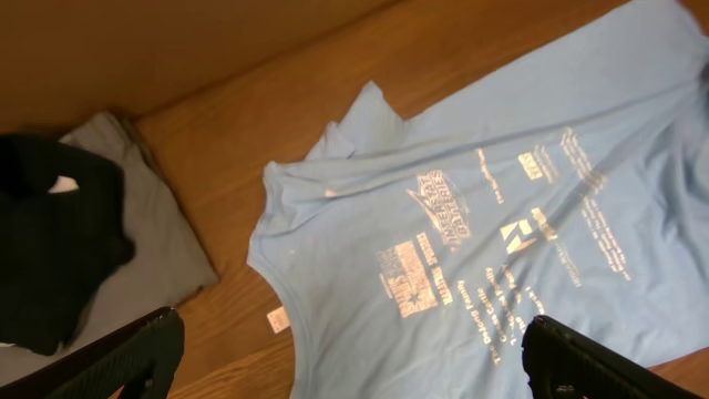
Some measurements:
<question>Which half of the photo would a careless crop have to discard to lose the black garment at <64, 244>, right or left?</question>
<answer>left</answer>
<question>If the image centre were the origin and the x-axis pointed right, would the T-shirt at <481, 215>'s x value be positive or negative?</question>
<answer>positive</answer>
